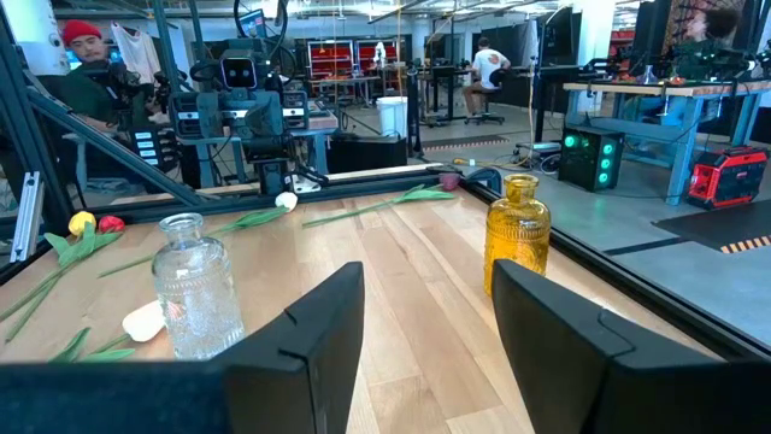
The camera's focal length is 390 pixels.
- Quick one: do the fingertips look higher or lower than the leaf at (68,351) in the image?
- higher
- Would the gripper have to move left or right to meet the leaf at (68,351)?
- left
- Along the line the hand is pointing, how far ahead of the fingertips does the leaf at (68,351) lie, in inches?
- 8.1 in
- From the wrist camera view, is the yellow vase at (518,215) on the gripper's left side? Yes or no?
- no
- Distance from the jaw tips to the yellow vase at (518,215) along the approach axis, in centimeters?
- 25.0 cm
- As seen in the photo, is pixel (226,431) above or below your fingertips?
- below
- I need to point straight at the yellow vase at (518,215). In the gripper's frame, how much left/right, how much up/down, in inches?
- right by 4.6 in, down by 3.0 in
